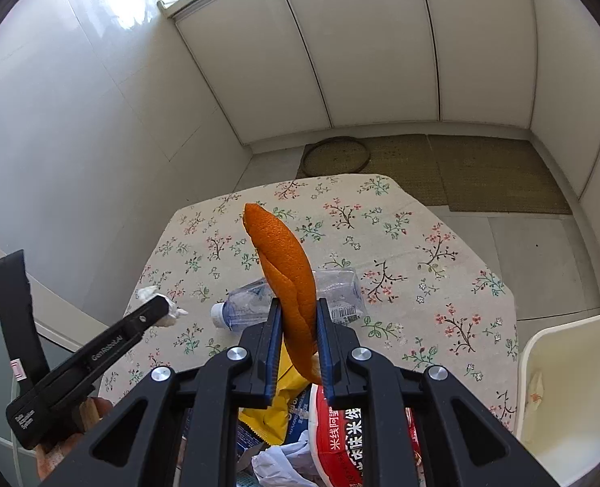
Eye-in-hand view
Query: What depth would a depth sensor at the camera report for the spot at column 356, row 151?
Result: 83.9 cm
Query: How far away from the viewer does the spot at column 435, row 89 sit?
Result: 60.2 cm
Query: Which is farther out, the spot at column 357, row 417 or the spot at column 228, row 157?
Result: The spot at column 228, row 157
Query: Which of the spot at column 432, row 268 and the spot at column 256, row 256 is at the greater distance from the camera?
Result: The spot at column 256, row 256
Query: how far away is the spot at column 250, row 164 from the camera in this shot
Result: 103.7 cm
